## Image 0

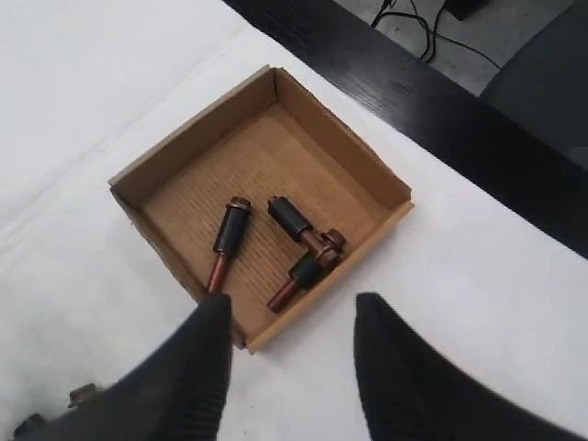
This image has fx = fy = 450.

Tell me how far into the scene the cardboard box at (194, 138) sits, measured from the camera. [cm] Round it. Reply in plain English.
I'd say 34 cm.
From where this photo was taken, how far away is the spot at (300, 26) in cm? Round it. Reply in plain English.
The spot at (300, 26) sits about 41 cm away.
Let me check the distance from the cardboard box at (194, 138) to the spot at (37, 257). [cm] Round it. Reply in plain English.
Close to 14 cm.
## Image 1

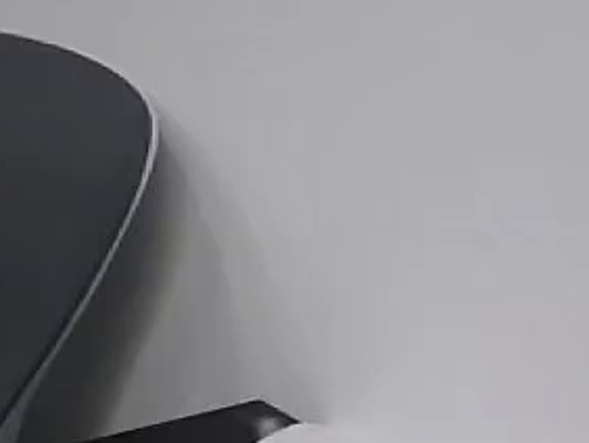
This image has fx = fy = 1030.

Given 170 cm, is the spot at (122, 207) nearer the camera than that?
Yes.
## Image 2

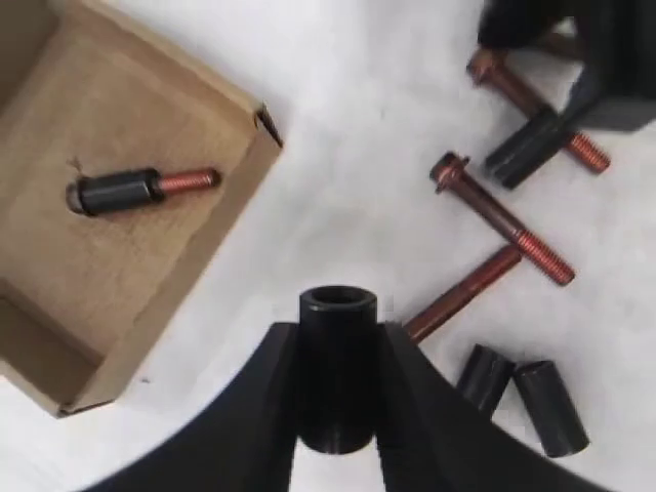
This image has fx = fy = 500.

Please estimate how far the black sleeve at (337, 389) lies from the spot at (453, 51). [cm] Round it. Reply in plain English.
Roughly 19 cm in a straight line.
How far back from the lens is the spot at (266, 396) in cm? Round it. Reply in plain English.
8 cm, roughly.
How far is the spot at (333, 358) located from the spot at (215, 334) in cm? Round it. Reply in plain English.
My estimate is 15 cm.
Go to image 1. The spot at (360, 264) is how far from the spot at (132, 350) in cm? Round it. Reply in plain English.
It comes to 31 cm.
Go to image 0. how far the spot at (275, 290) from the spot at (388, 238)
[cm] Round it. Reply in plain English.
Straight line: 10 cm.
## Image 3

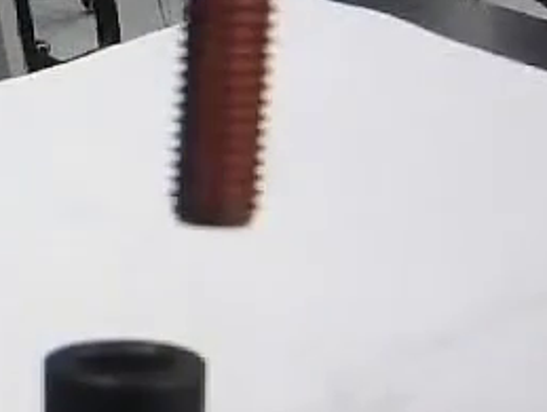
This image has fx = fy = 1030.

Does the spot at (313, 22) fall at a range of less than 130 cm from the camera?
Yes.
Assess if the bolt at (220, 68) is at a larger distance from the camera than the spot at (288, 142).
No.
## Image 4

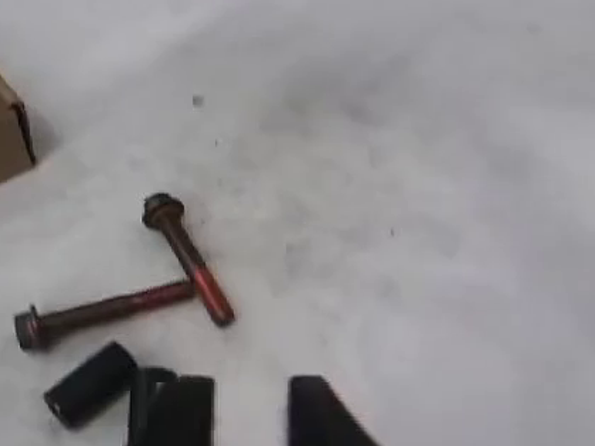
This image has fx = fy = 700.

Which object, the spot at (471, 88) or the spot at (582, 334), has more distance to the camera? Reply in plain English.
The spot at (471, 88) lies farther out.
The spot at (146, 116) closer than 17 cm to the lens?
No.
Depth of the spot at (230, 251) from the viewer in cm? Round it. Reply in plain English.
It's about 32 cm away.
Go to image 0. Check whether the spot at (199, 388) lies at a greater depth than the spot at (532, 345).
No.
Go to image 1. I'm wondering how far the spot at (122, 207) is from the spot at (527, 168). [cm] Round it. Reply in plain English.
Somewhere around 38 cm.
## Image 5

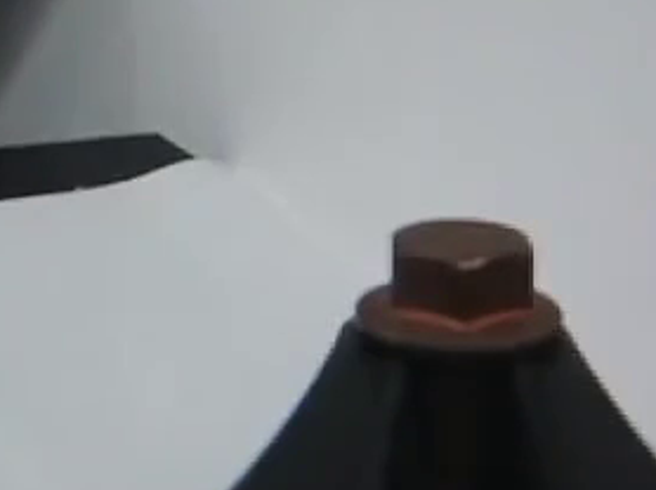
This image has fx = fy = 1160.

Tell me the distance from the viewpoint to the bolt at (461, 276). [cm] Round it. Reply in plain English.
I'd say 10 cm.
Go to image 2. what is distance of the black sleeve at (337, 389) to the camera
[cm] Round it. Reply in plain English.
Around 11 cm.
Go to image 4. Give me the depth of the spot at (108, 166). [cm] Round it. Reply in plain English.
Somewhere near 35 cm.
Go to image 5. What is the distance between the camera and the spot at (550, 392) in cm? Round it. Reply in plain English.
About 10 cm from the camera.
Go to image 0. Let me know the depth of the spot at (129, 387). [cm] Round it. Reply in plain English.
Maybe 7 cm.
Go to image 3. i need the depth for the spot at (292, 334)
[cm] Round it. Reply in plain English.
Looks like 45 cm.
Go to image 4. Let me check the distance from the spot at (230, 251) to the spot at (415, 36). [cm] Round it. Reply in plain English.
I'd say 21 cm.
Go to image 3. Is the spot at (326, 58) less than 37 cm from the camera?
No.
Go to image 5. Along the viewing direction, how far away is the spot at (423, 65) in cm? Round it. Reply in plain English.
82 cm or so.
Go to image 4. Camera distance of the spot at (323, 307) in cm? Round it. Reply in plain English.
30 cm, roughly.
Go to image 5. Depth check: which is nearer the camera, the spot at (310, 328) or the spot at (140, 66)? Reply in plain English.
The spot at (310, 328) is the nearer one.
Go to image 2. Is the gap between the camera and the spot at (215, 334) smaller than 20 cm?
No.
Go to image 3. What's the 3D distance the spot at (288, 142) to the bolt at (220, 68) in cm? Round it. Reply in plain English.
It comes to 49 cm.
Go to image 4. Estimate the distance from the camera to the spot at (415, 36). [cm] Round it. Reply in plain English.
Around 44 cm.
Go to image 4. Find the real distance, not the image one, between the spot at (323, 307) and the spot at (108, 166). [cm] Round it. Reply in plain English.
14 cm
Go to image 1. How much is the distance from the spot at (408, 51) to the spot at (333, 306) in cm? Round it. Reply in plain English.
Estimated: 23 cm.
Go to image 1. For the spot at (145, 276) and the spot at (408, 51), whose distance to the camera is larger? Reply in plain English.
The farther one is the spot at (145, 276).
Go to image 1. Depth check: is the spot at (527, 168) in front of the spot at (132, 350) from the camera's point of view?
Yes.
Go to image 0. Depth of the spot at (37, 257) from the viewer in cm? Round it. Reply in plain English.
It's roughly 33 cm from the lens.
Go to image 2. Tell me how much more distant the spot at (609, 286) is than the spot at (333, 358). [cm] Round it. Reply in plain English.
It's 11 cm deeper.
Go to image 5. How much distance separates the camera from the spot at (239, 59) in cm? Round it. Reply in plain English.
Its depth is about 91 cm.
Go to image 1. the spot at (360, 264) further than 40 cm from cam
Yes.
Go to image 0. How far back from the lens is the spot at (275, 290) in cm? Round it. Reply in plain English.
Roughly 33 cm.
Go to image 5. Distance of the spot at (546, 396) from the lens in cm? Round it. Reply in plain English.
Close to 10 cm.
